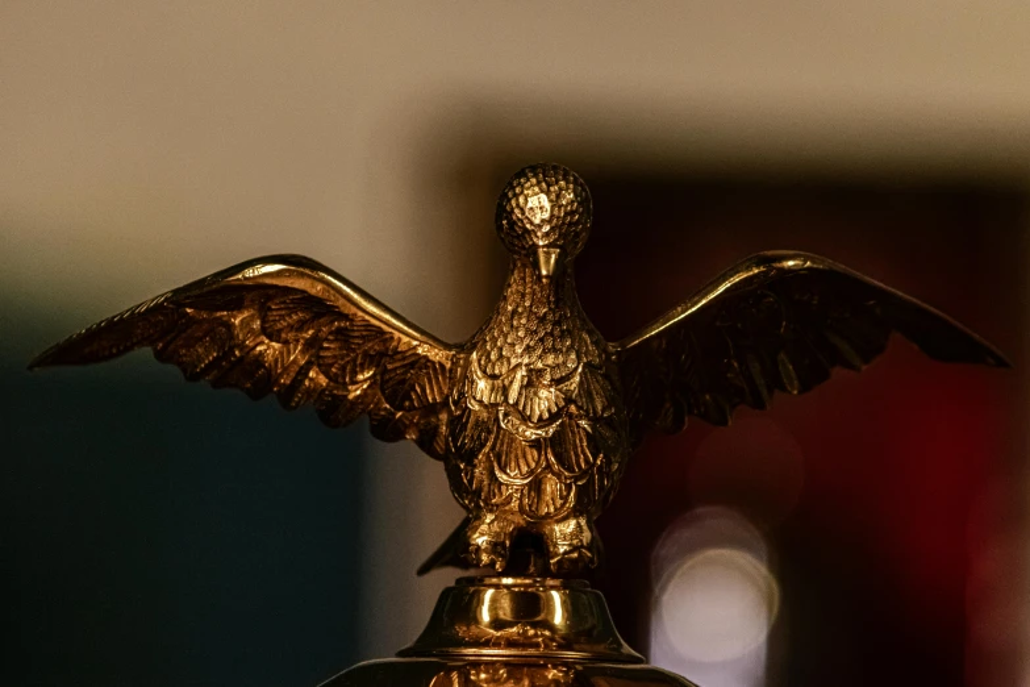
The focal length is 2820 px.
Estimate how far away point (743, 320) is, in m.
0.454
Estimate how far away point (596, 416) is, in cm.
42.8
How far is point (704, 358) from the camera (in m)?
0.454
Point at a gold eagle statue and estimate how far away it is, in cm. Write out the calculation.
Location: (524, 369)
Endpoints: (37, 362), (1004, 362)
Size in pixels = 1004 − 37 = 967 px
Physical size ≈ 15.0 cm
Distance = focal length × physical size ÷ size in pixels = 2820 × 15.0 ÷ 967 = 43.7 cm
